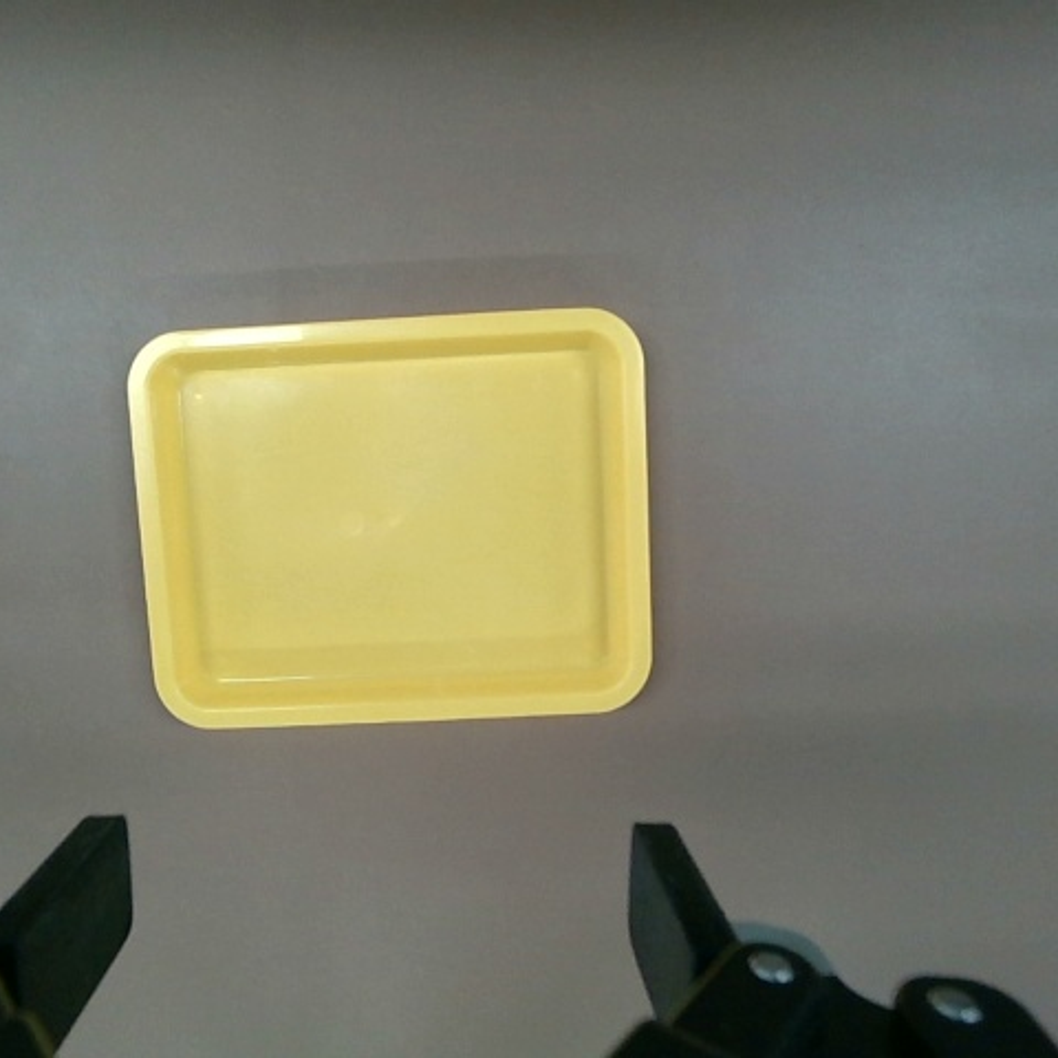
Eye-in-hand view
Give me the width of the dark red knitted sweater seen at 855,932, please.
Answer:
not found
